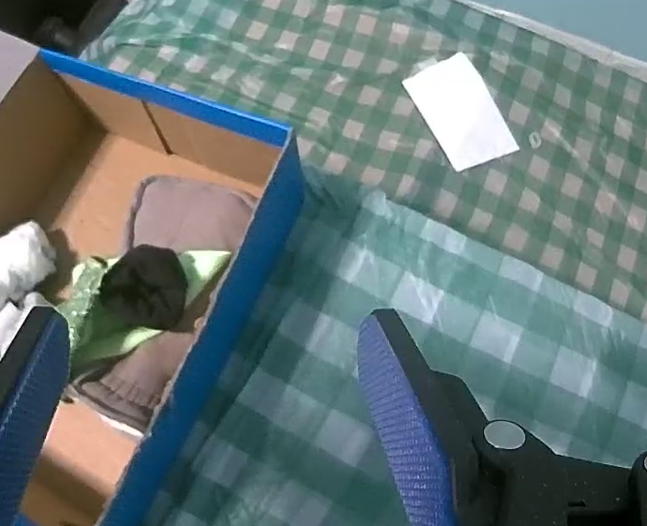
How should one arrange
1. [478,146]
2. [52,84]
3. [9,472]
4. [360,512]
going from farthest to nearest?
[478,146], [52,84], [360,512], [9,472]

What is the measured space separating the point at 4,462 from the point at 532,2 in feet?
3.048

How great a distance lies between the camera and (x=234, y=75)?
893mm

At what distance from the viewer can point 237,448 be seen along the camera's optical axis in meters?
0.400

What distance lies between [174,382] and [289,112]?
2.123 feet

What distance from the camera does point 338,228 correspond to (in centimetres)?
45.0

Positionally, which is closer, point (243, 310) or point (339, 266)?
point (243, 310)

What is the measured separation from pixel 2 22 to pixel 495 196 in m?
0.984

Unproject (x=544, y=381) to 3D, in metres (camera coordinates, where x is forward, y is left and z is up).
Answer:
(0.409, -0.168, -0.092)

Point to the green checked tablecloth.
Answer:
(519,319)

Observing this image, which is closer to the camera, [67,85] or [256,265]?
[256,265]

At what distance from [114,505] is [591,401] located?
33.7 centimetres

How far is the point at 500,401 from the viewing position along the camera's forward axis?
40.7 cm

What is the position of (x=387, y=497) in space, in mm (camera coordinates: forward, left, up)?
(388, -51, -167)

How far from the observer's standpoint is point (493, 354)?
418mm

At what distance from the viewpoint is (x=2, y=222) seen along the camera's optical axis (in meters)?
0.427

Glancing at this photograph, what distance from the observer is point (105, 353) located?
368 mm

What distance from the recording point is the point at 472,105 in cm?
84.2

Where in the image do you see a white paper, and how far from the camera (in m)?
(458,112), 0.840 m
